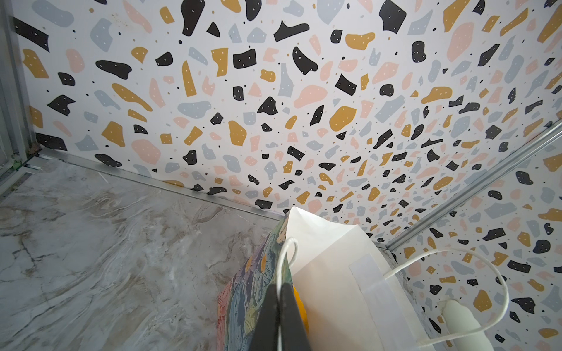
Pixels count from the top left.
[request] Tell me if point (147, 258) is beyond 19 centimetres from the camera. Write 1 for yes and 0 for no.
[reply] 1
[request] Tell me how far into the scene point (430, 279) sits, measured from the camera. (in cm) A rough figure will do.
[reply] about 77 centimetres
[request] How far is point (372, 156) beyond point (323, 33) as seen from the camera? (in cm) A rough figure will do.
[reply] about 21 centimetres
[request] How much distance separates the camera from point (315, 61)? (in cm) A rough figure will do.
[reply] about 38 centimetres
[request] the camera and point (102, 258) less than 20 centimetres apart? Write 1 for yes and 0 for no.
[reply] 0
[request] Is the camera more than 18 centimetres away from point (219, 293)? Write 1 for yes and 0 for no.
[reply] 1
